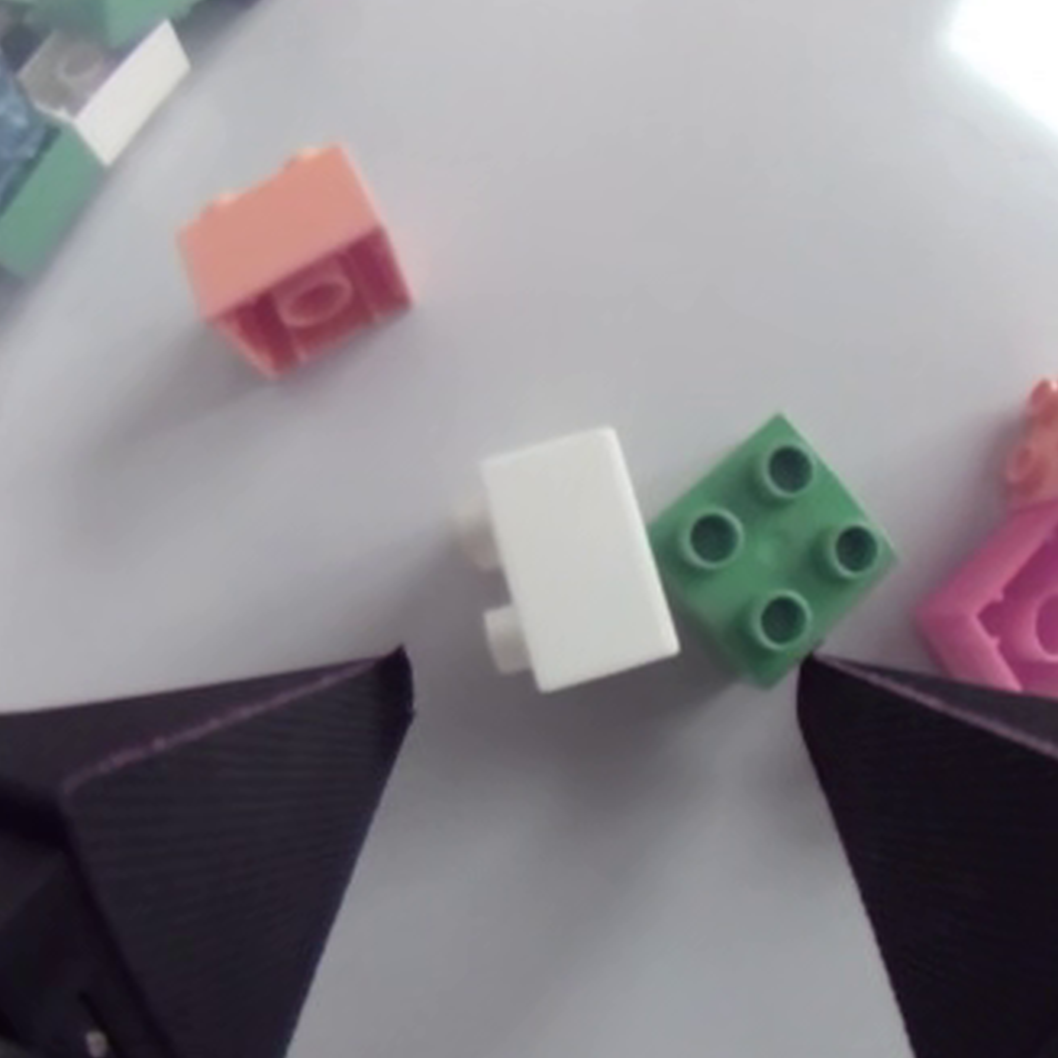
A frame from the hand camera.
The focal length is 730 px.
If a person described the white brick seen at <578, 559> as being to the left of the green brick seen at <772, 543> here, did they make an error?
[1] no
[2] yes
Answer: 1
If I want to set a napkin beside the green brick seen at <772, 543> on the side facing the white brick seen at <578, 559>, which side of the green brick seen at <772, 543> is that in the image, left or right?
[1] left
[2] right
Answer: 1
